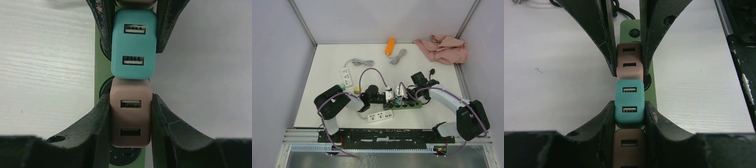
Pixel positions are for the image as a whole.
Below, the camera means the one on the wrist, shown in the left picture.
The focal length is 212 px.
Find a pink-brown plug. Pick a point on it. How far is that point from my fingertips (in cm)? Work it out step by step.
Where the fingertips would meet: pixel (131, 98), depth ≈ 15.0 cm
Pink-brown plug: pixel (130, 122), depth ≈ 12.9 cm
Ahead = object depth − fingertip depth = 12.9 − 15.0 = -2.1 cm
Right of the fingertips ≈ 0.0 cm
Down from the fingertips ≈ 1.3 cm
Distance = √(ahead² + right² + down²) = √((-2.1)² + 0.0² + 1.3²) = 2.5 cm
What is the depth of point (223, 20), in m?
0.198
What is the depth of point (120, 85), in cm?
12.9
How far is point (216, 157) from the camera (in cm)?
3.4
